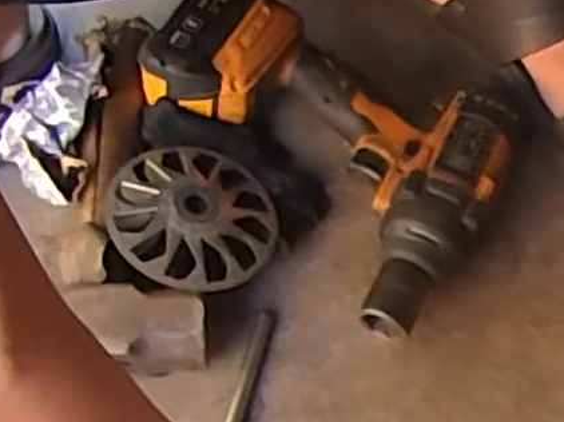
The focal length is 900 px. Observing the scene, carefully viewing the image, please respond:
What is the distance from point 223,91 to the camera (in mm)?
572

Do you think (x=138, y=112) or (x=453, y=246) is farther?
(x=138, y=112)

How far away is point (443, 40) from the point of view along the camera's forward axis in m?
0.662

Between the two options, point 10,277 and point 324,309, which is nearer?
point 10,277

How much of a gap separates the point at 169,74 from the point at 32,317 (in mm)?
376

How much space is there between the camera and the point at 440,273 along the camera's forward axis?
535 millimetres

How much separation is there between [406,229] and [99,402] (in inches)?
13.83

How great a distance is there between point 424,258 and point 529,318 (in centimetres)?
8.9

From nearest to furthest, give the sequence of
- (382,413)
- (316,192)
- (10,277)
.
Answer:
(10,277) → (382,413) → (316,192)

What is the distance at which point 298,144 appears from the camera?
0.614m

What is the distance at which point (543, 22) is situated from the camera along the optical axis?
0.599m

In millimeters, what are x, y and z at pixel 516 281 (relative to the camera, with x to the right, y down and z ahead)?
(148, 44, 578)

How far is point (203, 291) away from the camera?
1.705 feet

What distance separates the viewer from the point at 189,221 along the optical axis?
1.758 feet

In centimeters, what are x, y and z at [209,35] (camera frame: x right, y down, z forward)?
(-4.8, -11.5, 58.3)

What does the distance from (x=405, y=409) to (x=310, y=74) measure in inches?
8.87

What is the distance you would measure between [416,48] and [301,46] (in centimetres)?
10.5

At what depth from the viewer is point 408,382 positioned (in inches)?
21.17

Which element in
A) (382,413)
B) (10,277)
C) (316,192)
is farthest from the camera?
(316,192)

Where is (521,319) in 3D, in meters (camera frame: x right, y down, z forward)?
(0.147, 0.067, 0.566)

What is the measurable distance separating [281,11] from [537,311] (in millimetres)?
252

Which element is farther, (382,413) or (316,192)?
(316,192)

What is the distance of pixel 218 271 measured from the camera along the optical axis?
529 millimetres
